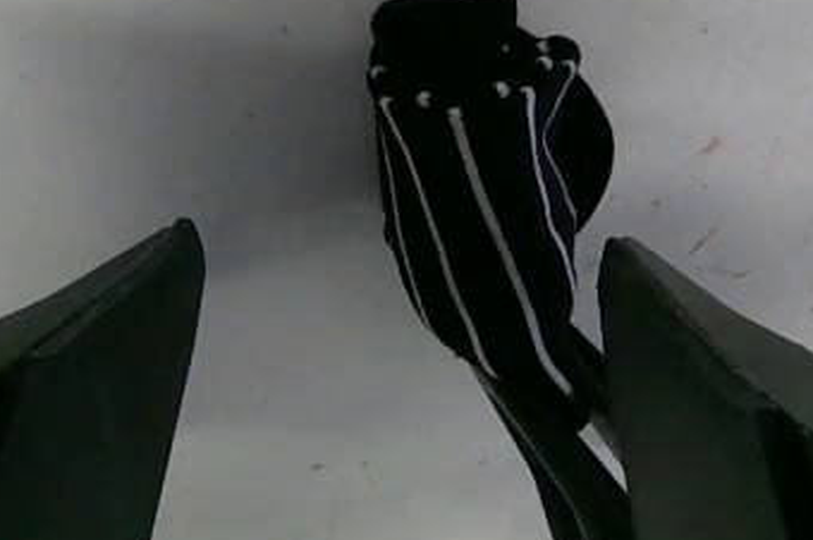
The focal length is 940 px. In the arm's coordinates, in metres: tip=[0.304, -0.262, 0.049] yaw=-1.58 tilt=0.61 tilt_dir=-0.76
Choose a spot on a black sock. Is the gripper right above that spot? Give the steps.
Black sock: at (477, 197)
Where the gripper would land: (323, 155)
Offset right in the picture ~ 0.014 m
Offset up in the picture ~ 0.007 m (measured parallel to the ground, though from here the point appears below the landing spot)
Picture right, in the arm's axes = (cos(yaw), sin(yaw)) = (cos(-1.58), sin(-1.58)) = (-0.009, -1.000)
Picture up, in the arm's axes = (-sin(yaw), cos(yaw)) = (1.000, -0.009)
Move = offset right * picture right + offset up * picture up = 0.014 * (-0.009, -1.000) + 0.007 * (1.000, -0.009) = (0.007, -0.014) m
Target = tip + move = (0.304, -0.262) + (0.007, -0.014) = (0.311, -0.276) m
Distance to move = sqrt(0.007**2 + (-0.014)**2) = 0.016 m
Lined up (within 0.02 m)? 0.016 < 0.02, so yes
